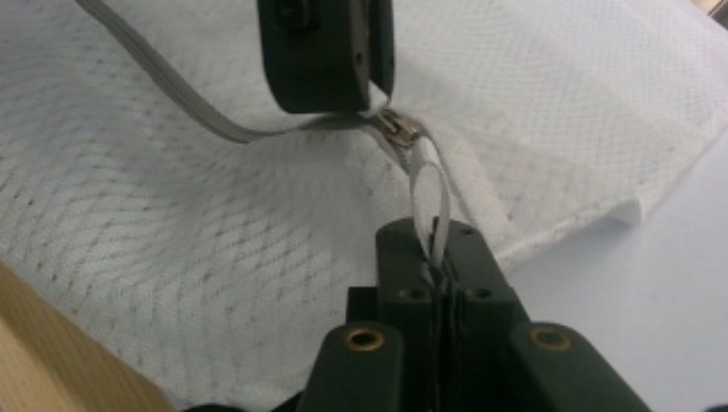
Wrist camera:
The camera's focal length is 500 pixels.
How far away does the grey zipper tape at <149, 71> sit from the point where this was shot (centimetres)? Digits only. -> 20.0
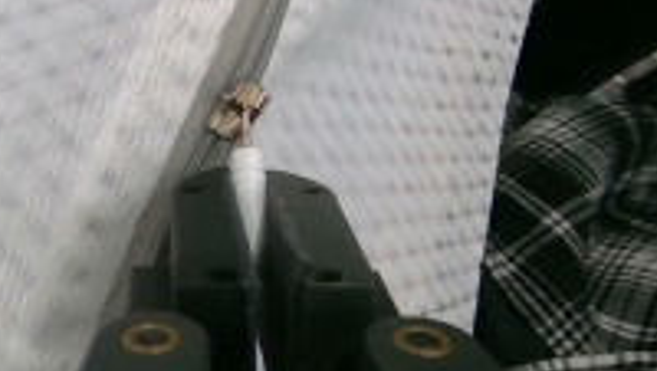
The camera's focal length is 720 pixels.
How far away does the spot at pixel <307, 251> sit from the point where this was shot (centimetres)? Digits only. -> 9.0
